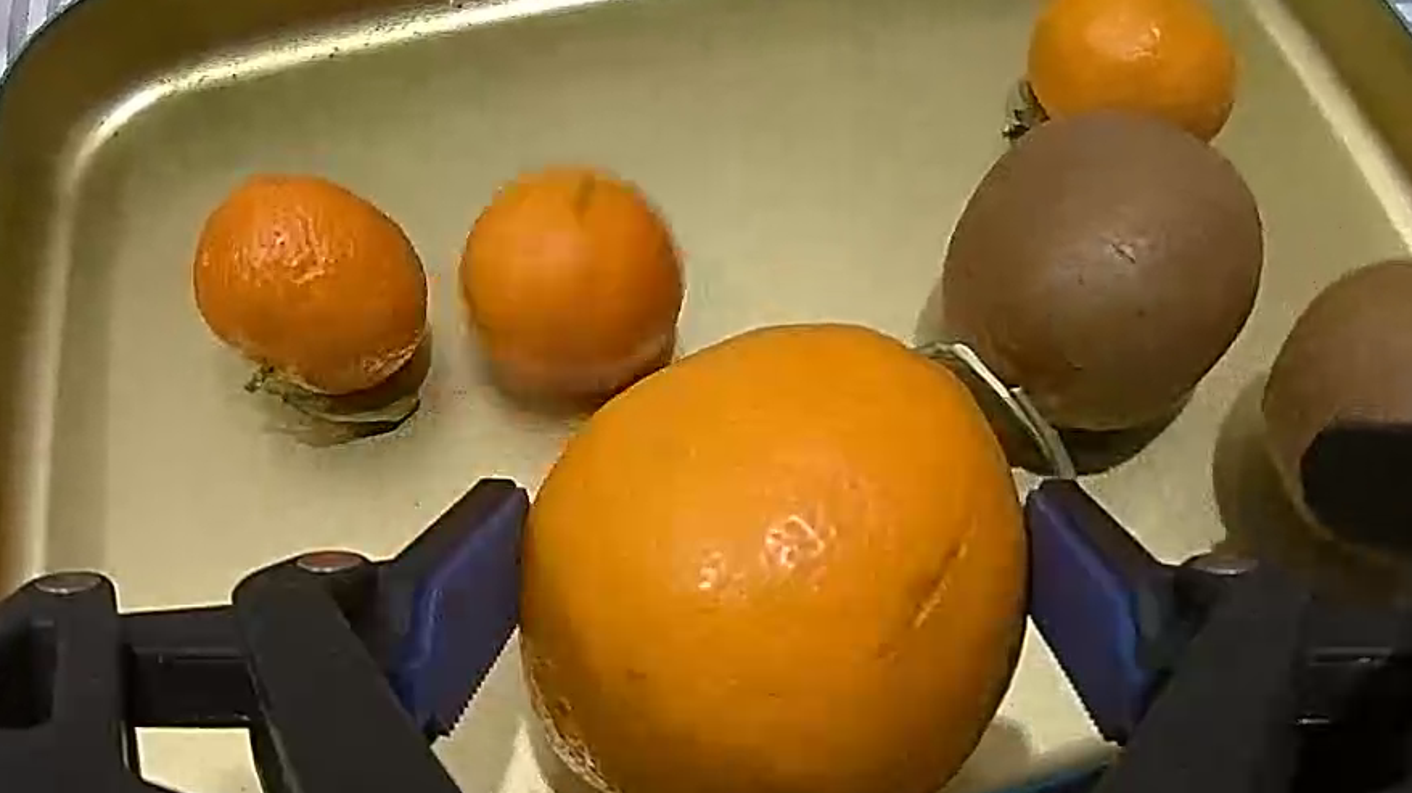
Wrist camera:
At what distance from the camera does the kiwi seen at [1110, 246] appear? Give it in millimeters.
The estimated depth of the kiwi seen at [1110, 246] from the camera is 197 millimeters.
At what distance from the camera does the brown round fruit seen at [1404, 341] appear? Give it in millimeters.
The estimated depth of the brown round fruit seen at [1404, 341] from the camera is 173 millimeters.
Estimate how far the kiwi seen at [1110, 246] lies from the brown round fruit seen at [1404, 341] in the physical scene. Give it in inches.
Going straight from the brown round fruit seen at [1404, 341] to the kiwi seen at [1110, 246] covers 2.1 inches.
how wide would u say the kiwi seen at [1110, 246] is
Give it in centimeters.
Width-wise, the kiwi seen at [1110, 246] comes in at 5.4 centimeters.
